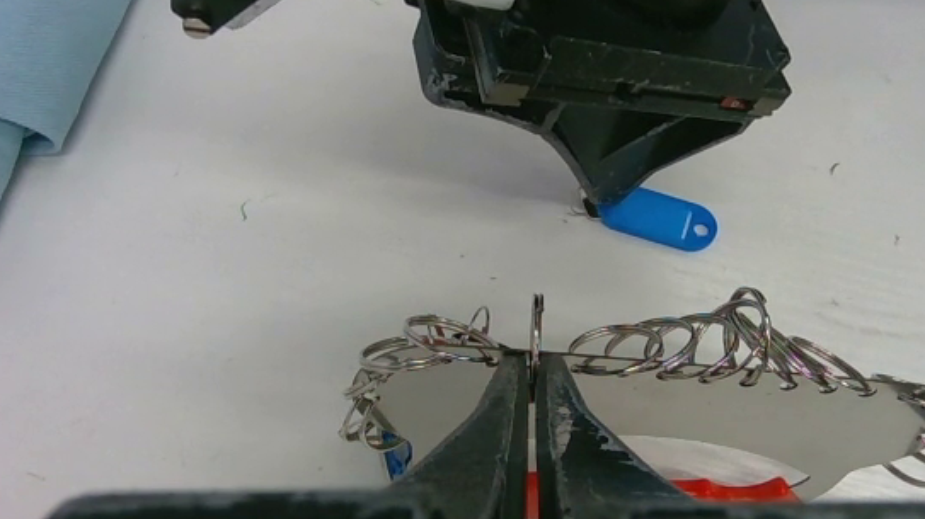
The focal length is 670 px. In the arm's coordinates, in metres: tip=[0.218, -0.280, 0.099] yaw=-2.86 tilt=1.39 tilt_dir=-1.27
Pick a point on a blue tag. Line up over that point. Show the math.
Blue tag: pixel (648, 215)
Where the gripper would land: (560, 464)
Error right in the image: about 0.036 m
Error up in the image: about 0.093 m
Image right, in the arm's axes = (cos(yaw), sin(yaw)) = (cos(-2.86), sin(-2.86)) = (-0.961, -0.278)
Image up, in the arm's axes = (-sin(yaw), cos(yaw)) = (0.278, -0.961)
Move = error right * image right + error up * image up = 0.036 * (-0.961, -0.278) + 0.093 * (0.278, -0.961) = (-0.009, -0.099) m
New position = tip + move = (0.218, -0.280) + (-0.009, -0.099) = (0.209, -0.379) m
Distance to move = sqrt((-0.009)^2 + (-0.099)^2) = 0.099 m
Lined up to begin with (within 0.02 m)? 0.099 >= 0.02, so no
